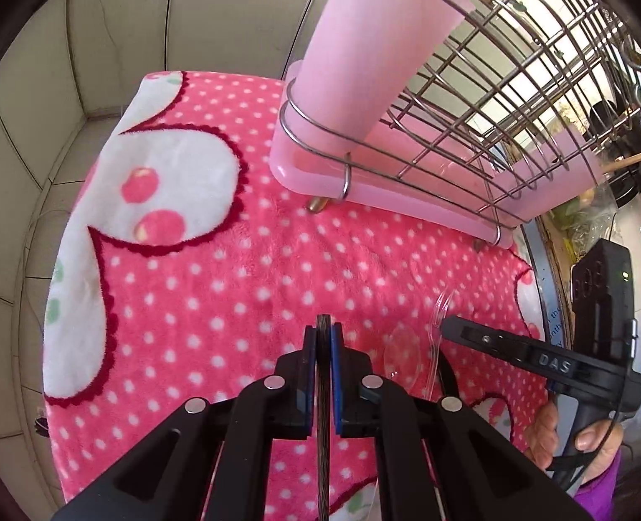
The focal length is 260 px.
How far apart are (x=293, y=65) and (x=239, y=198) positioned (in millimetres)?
151

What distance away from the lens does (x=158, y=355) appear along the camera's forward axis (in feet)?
0.380

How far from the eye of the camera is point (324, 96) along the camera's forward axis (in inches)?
4.60

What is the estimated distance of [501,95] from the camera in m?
0.085

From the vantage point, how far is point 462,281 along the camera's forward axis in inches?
8.64

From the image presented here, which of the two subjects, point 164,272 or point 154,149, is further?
point 154,149

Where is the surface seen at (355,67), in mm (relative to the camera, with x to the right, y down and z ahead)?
(16, -93, 97)

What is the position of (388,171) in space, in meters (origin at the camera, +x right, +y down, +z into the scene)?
(0.048, -0.064, 0.173)

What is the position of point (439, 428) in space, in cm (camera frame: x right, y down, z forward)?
(3.6, 5.0, 5.9)

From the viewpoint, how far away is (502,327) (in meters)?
0.220

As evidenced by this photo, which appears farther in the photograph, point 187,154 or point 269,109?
point 269,109

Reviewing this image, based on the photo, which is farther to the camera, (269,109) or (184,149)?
(269,109)

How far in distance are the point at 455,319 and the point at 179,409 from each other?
0.600ft

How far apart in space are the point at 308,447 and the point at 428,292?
147mm

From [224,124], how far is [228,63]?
66.8 centimetres

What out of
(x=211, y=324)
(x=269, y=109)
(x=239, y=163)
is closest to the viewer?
(x=211, y=324)

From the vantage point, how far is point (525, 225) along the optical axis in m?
0.355

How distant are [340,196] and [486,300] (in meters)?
0.186

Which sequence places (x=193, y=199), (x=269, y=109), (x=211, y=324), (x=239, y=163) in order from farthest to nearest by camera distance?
(x=269, y=109), (x=239, y=163), (x=193, y=199), (x=211, y=324)

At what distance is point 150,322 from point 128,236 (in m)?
0.058

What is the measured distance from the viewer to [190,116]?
17.6 centimetres

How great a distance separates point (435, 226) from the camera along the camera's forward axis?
230 millimetres

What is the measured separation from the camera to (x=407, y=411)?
0.062 metres
